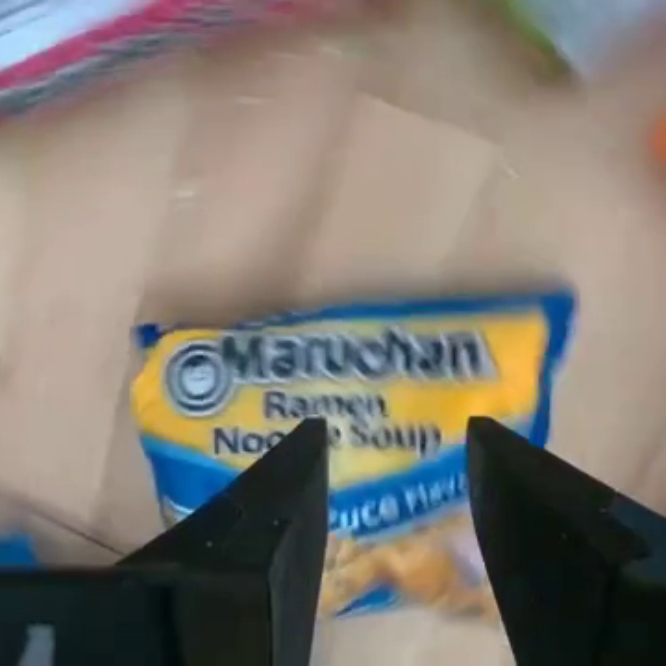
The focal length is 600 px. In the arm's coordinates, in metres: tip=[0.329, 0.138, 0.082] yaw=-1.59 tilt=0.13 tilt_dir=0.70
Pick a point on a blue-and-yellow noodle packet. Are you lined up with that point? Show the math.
Blue-and-yellow noodle packet: pixel (402, 367)
Going straight down, the gripper lands at: (405, 339)
Error right in the image ~ -0.001 m
Error up in the image ~ -0.008 m
Image right, in the arm's axes = (cos(yaw), sin(yaw)) = (cos(-1.59), sin(-1.59)) = (-0.019, -1.000)
Image up, in the arm's axes = (-sin(yaw), cos(yaw)) = (1.000, -0.019)
Move = error right * image right + error up * image up = -0.001 * (-0.019, -1.000) + (-0.008) * (1.000, -0.019) = (-0.008, 0.001) m
New position = tip + move = (0.329, 0.138) + (-0.008, 0.001) = (0.321, 0.139) m
Length of the move = sqrt((-0.008)**2 + 0.001**2) = 0.008 m
Lined up (within 0.02 m)? 0.008 < 0.02, so yes
